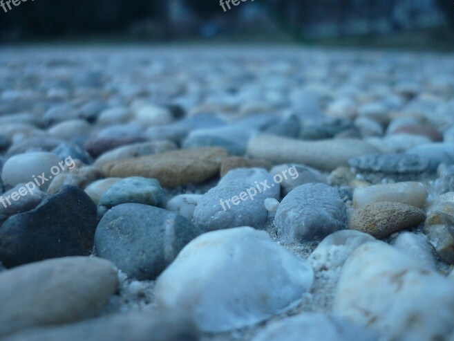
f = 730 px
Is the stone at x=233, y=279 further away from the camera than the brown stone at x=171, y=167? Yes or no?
No.
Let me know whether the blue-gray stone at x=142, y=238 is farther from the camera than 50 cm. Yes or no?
No.
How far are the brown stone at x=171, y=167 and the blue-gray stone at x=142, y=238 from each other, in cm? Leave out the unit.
5.7
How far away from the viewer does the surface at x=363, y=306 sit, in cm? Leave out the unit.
16.8
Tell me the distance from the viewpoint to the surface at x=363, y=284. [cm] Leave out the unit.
17.1
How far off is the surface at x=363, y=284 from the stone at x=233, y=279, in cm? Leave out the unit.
3.1
